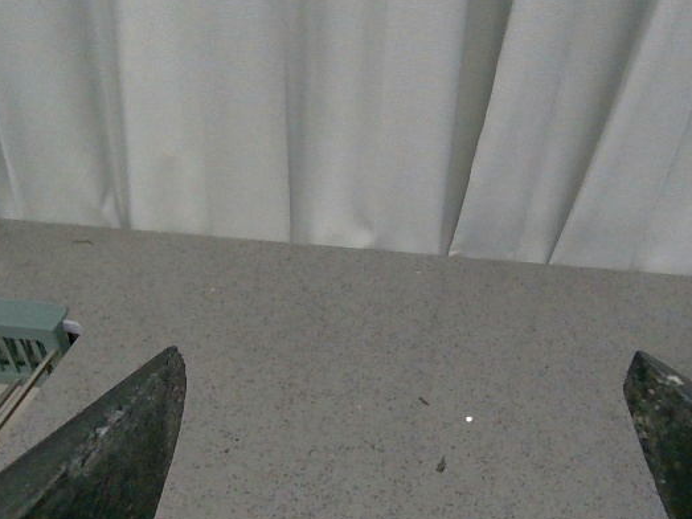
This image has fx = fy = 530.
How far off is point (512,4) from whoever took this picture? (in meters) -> Approximately 0.502 meters.
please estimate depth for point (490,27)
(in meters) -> 0.539 meters or so.
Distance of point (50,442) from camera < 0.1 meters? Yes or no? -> yes
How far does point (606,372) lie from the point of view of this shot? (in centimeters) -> That's 49.9 centimeters.
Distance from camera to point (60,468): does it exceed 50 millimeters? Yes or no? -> yes
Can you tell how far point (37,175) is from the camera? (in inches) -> That's 25.2 inches.
